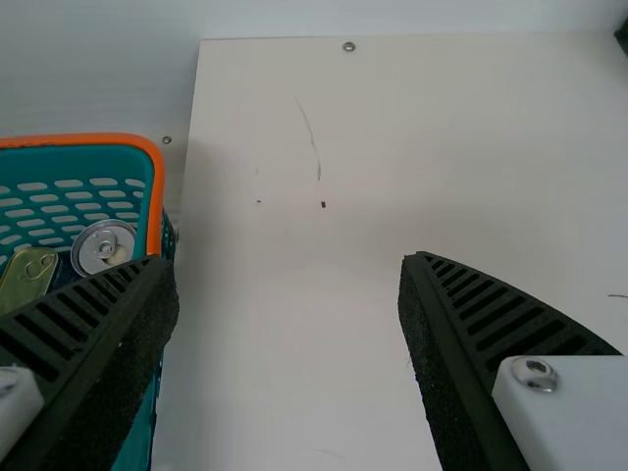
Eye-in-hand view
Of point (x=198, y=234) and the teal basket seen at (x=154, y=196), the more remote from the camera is point (x=198, y=234).
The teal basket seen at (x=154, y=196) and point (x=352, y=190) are 17.0 centimetres apart.
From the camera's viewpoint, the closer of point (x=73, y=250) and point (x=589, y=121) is point (x=73, y=250).
